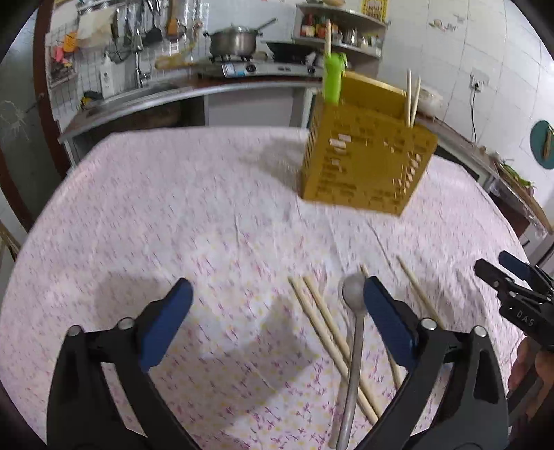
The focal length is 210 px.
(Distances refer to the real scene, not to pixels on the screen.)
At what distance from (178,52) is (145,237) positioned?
4.278 ft

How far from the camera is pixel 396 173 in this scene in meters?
0.234

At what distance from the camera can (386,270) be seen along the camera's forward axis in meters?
0.209

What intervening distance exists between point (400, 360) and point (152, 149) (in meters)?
0.422

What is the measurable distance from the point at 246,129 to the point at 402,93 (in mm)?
302

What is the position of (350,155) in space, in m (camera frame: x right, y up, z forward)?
(0.084, 0.074, 0.224)

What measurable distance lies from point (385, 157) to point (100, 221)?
0.355 meters

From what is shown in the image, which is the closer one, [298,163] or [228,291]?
[228,291]

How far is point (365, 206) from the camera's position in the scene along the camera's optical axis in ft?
0.893

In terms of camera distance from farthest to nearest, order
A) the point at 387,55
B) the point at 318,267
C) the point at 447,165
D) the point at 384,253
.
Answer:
the point at 387,55 > the point at 447,165 > the point at 384,253 > the point at 318,267

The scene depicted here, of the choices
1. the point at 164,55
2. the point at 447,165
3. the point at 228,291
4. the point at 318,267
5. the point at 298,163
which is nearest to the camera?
the point at 228,291

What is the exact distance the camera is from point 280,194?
0.274m

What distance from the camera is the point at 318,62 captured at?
4.689 ft

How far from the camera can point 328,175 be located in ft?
0.808

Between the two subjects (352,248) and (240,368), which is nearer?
(240,368)

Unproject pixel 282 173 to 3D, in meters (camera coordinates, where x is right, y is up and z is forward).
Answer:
(0.009, 0.068, 0.305)

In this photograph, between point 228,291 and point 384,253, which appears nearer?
point 228,291

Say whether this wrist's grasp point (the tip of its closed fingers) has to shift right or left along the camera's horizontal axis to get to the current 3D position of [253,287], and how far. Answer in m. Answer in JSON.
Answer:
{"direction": "left", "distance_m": 0.020}

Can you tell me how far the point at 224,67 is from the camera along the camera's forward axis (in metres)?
0.747

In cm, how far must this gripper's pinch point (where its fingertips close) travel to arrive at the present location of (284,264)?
7.4

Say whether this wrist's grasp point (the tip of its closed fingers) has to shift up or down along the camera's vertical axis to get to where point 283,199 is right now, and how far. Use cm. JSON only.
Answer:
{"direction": "up", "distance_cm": 6.1}

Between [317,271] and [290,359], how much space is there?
8.9cm

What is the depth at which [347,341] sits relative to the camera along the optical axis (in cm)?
15.4

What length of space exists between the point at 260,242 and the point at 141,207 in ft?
0.511

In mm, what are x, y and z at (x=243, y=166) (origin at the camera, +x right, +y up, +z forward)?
(-48, 80, 306)

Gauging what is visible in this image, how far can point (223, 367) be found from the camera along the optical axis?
130 millimetres

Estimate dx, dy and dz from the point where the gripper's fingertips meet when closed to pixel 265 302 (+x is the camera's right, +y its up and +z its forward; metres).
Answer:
(-0.009, -0.035, 0.044)
